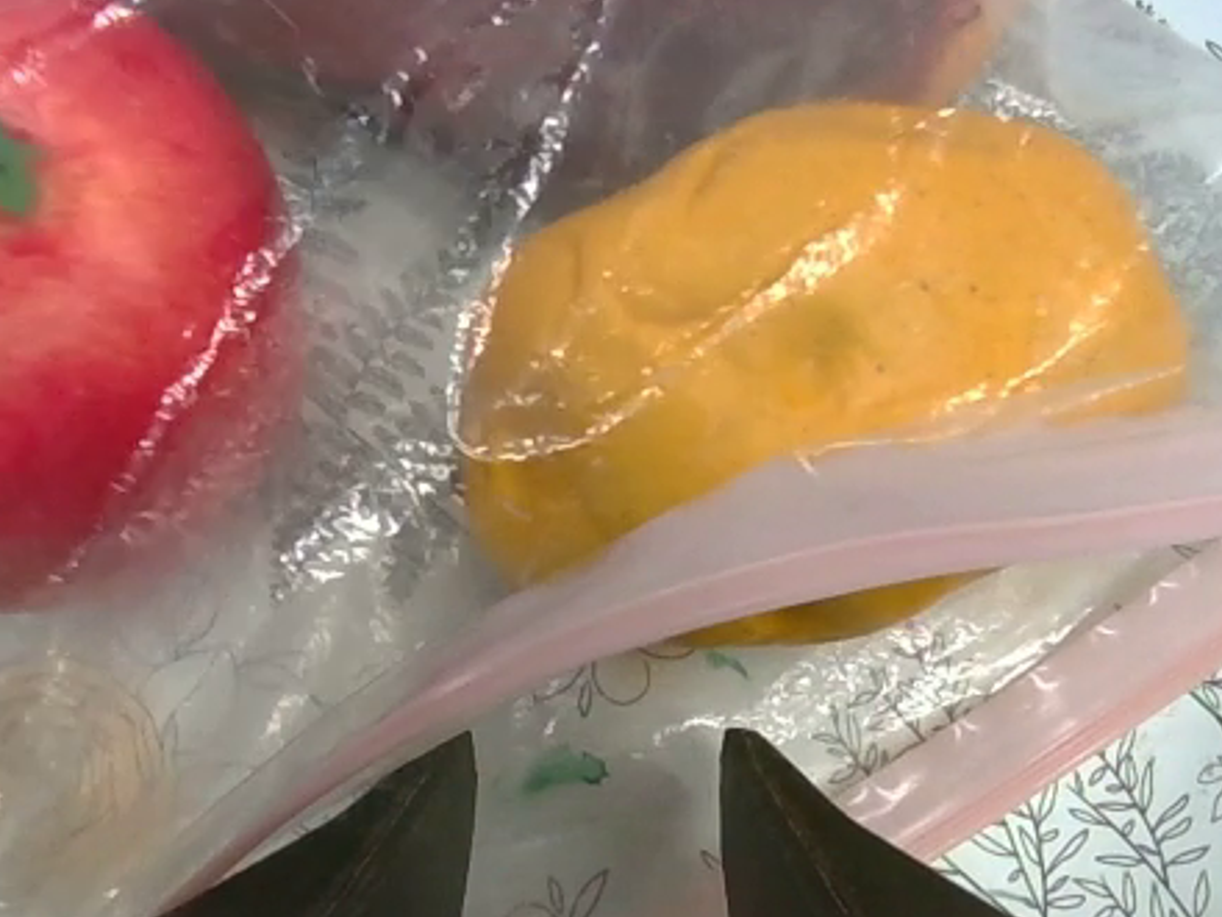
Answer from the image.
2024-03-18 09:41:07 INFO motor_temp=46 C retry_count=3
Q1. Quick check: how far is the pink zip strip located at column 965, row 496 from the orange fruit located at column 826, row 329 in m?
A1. about 0.026 m

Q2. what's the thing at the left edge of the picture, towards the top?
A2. a red fruit, maybe a fake apple

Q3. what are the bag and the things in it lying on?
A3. they're lying on a white surface printed with leafy line drawings.

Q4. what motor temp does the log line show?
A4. 46 c

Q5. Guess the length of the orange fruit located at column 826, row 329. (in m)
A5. about 0.090 m

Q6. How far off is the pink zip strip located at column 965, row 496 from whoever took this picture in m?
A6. about 0.131 m

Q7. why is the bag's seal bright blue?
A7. it isn't blue, the seal on the bag is pink.

